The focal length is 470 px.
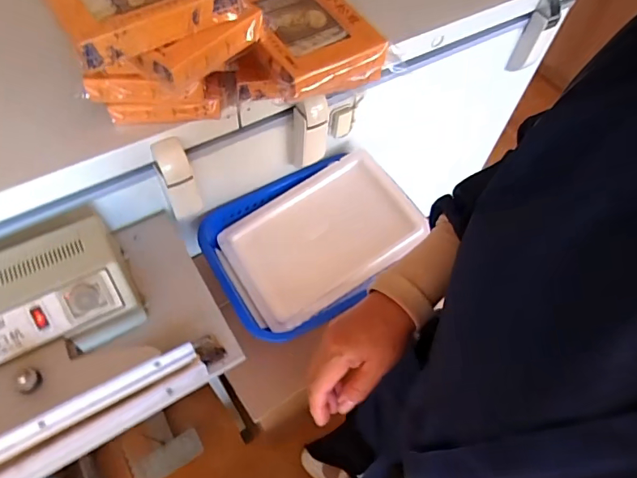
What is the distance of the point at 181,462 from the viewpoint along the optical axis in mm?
1130

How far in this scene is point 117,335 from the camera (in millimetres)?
686

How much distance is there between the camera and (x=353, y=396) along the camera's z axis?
417 mm

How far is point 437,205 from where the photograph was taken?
47.4 cm

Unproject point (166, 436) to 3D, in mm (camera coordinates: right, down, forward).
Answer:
(-372, 484, 1140)

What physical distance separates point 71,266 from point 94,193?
4.85 inches

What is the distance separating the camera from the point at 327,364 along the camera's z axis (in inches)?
16.04

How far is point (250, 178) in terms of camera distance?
91.5cm

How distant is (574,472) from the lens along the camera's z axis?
21.3 cm

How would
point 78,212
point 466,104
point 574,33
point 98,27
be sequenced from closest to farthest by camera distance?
point 98,27, point 78,212, point 466,104, point 574,33

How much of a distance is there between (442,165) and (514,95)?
254mm

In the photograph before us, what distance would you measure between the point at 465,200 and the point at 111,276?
1.571 feet

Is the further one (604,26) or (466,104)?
(604,26)

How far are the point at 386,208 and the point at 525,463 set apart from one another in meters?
0.68

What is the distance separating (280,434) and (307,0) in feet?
3.19

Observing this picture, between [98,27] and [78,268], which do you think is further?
[78,268]

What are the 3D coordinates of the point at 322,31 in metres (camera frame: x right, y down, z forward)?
(0.006, -0.292, 0.653)

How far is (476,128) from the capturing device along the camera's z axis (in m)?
1.25

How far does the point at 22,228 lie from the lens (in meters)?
0.67

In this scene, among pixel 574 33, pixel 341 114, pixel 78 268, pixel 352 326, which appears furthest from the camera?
pixel 574 33

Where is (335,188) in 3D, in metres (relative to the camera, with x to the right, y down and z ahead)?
(0.033, -0.099, 0.910)

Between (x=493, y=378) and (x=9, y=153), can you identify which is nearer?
(x=493, y=378)

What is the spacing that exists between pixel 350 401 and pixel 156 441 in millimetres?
898
